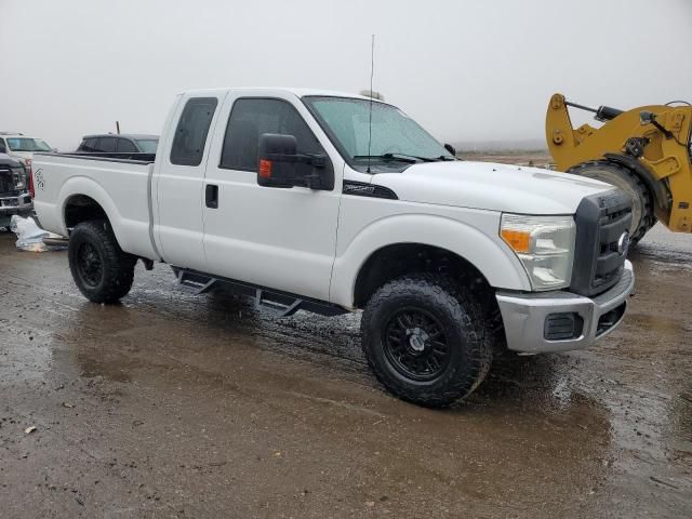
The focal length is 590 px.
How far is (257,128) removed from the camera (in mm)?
4555

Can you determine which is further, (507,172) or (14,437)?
(507,172)

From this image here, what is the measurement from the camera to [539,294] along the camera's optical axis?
3395 mm

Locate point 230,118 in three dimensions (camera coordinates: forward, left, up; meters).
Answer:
(4.71, 0.92, 1.12)

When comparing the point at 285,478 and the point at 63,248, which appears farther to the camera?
the point at 63,248

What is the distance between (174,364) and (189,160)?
1.67 metres

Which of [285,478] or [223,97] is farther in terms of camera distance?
[223,97]

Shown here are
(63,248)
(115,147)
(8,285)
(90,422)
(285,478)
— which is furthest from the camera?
(115,147)

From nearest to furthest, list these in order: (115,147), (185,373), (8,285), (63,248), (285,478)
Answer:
(285,478) < (185,373) < (8,285) < (63,248) < (115,147)

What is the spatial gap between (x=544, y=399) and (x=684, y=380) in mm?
1216

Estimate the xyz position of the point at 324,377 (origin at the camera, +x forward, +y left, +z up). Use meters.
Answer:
(4.31, 0.15, -0.86)

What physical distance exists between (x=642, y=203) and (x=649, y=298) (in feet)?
7.67

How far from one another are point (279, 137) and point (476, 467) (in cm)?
227

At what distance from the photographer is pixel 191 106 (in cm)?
504

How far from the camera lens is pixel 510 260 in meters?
3.35

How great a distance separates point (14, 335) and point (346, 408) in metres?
3.15

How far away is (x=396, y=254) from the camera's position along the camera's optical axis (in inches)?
158

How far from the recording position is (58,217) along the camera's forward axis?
20.1 ft

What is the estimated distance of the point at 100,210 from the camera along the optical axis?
610 centimetres

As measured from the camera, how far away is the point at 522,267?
3338 mm

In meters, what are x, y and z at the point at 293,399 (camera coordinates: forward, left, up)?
(3.92, 0.35, -0.93)

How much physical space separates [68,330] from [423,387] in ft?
10.9

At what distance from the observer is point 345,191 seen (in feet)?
13.0
